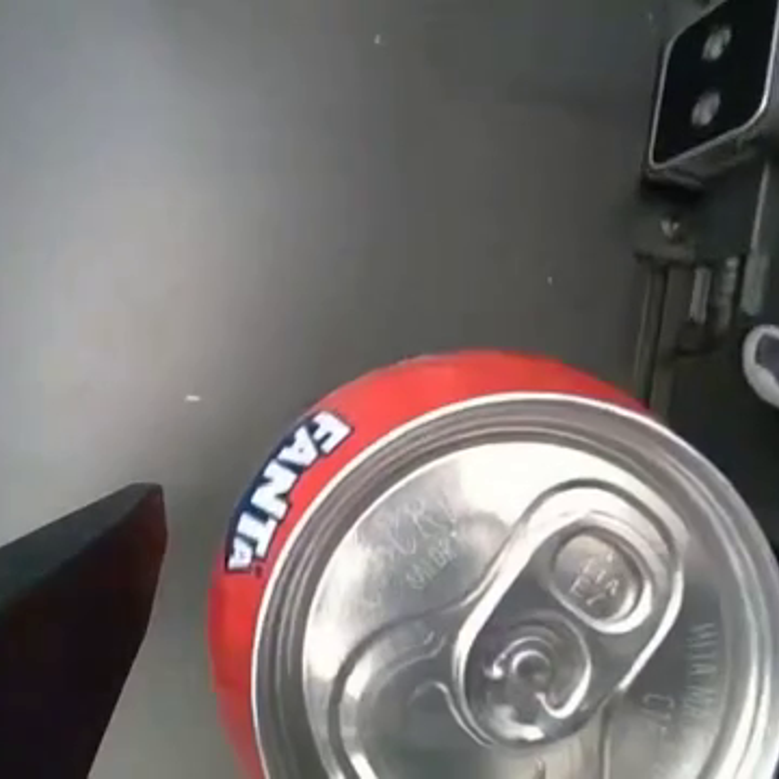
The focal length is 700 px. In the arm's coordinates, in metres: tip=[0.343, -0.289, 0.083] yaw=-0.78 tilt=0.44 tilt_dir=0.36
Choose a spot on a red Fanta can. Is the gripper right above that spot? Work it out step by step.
Red Fanta can: at (505, 585)
Going straight down, the gripper lands at: (425, 517)
Offset right in the picture ≈ -0.004 m
Offset up in the picture ≈ -0.001 m
Picture right, in the arm's axes = (cos(yaw), sin(yaw)) = (cos(-0.78), sin(-0.78)) = (0.711, -0.703)
Picture up, in the arm's axes = (-sin(yaw), cos(yaw)) = (0.703, 0.711)
Move = offset right × picture right + offset up × picture up = -0.004 × (0.711, -0.703) + (-0.001) × (0.703, 0.711) = (-0.004, 0.002) m
Goal = tip + move = (0.343, -0.289) + (-0.004, 0.002) = (0.339, -0.287) m
Length of the move = √((-0.004)² + 0.002²) = 0.004 m
Lined up (within 0.02 m)? 0.004 < 0.02, so yes
